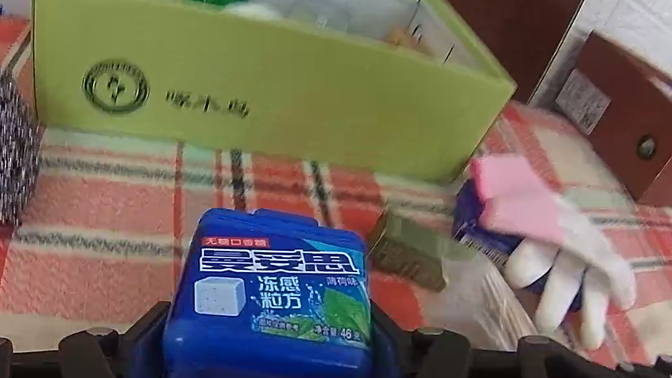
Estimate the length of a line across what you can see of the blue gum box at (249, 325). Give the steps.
True size ≈ 5.2 cm
Edge pixels: (168, 313), (371, 345)
Size in pixels = sqrt((371 - 168)^2 + (345 - 313)^2) = 206 px
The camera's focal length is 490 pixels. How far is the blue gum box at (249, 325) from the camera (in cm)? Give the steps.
Distance from the camera = focal length * true size / size in pixels = 490 * 5.2 / 206 = 12.4 cm
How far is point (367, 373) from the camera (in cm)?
11.4
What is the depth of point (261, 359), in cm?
11.6
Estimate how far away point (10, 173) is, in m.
0.20
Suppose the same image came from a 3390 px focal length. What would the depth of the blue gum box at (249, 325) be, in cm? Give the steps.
Distance from the camera = focal length * true size / size in pixels = 3390 * 5.2 / 206 = 85.6 cm
